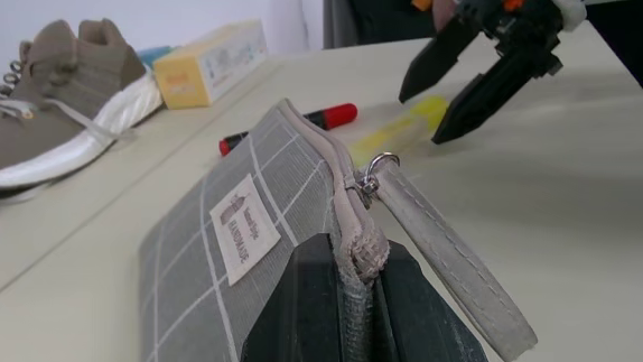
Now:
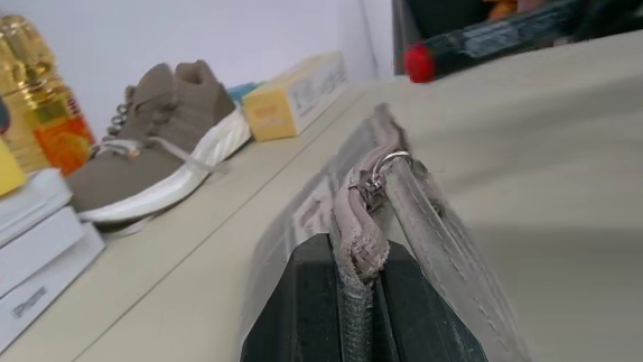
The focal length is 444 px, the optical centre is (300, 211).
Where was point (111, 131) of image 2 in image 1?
[3, 90]
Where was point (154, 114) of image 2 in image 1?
[50, 75]
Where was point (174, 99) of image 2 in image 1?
[73, 60]
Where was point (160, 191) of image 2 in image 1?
[57, 157]
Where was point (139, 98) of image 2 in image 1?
[34, 56]
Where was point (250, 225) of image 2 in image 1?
[148, 196]
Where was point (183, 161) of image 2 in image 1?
[84, 127]
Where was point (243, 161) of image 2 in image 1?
[151, 129]
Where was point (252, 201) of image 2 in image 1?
[154, 171]
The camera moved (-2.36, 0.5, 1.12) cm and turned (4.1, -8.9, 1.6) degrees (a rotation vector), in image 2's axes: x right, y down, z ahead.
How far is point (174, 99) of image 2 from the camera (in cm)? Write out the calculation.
Match in image 1: (73, 60)
Lens distortion: small
Without the rotation = (73, 60) rotated by (-4.1, 8.9, -1.6) degrees = (154, 108)
Disparity in x = 154 - 174 = -20 px
Pixels from centre = 154 - 300 = -146 px
Depth = (focal length · move right - pixels from centre · move ahead) / disparity = (444 · (-2.36) - (-146) · 1.12) / (-20) = (-1047.84 - (-163.52)) / (-20) = -884.32 / (-20) = 44.2 cm
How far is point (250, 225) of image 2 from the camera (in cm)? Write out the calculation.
Match in image 1: (148, 196)
Lens distortion: small
Without the rotation = (148, 196) rotated by (-4.1, 8.9, -1.6) degrees = (222, 231)
Disparity in x = 222 - 250 = -28 px
Pixels from centre = 222 - 300 = -78 px
Depth = (focal length · move right - pixels from centre · move ahead) / disparity = (444 · (-2.36) - (-78) · 1.12) / (-28) = (-1047.84 - (-87.36)) / (-28) = -960.48 / (-28) = 34.3 cm
